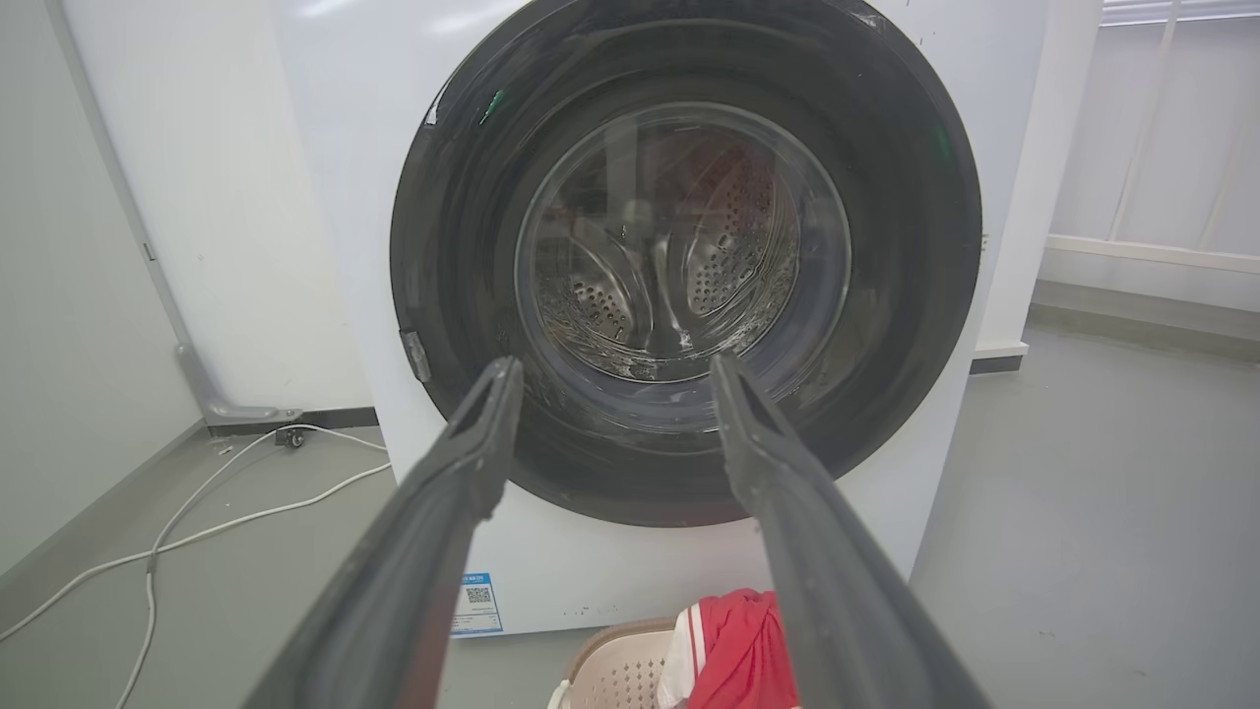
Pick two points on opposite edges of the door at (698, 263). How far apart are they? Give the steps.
Physical size ≈ 48.6 cm
Edges: (390, 263), (977, 263)
Size in pixels = 977 - 390 = 587 px
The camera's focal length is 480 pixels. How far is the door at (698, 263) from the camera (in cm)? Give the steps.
Depth = focal length × physical size / size in pixels = 480 × 48.6 / 587 = 39.7 cm
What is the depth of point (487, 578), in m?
0.57
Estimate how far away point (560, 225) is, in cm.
43.9
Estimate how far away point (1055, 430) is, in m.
0.97
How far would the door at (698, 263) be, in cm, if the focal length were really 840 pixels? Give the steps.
Depth = focal length × physical size / size in pixels = 840 × 48.6 / 587 = 69.5 cm
